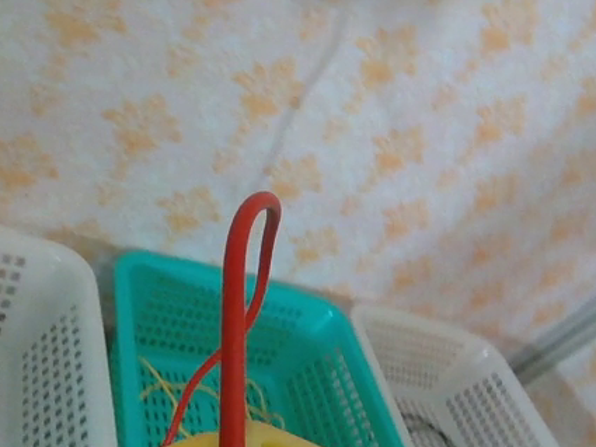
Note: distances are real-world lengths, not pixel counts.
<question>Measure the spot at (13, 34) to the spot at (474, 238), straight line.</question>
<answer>49.3 cm</answer>
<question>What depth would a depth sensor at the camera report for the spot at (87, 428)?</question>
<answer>33.1 cm</answer>
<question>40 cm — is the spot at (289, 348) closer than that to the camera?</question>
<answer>No</answer>
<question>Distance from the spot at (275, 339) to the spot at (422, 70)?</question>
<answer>30.3 cm</answer>
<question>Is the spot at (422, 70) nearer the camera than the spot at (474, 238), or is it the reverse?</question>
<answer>The spot at (422, 70)</answer>
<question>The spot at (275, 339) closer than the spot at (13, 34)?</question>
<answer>No</answer>
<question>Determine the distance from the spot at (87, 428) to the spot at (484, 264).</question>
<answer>49.4 cm</answer>
